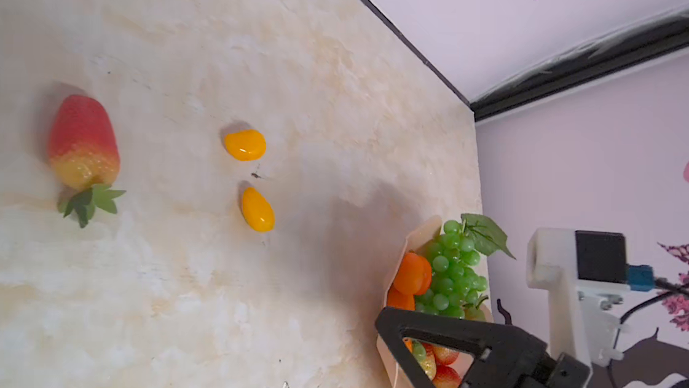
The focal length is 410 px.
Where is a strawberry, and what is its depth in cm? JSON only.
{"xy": [85, 154], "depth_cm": 23.9}
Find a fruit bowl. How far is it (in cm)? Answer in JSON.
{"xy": [425, 233], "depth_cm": 48.2}
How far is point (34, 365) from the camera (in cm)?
23.3
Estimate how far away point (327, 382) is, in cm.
40.7
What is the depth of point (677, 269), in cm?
65.0
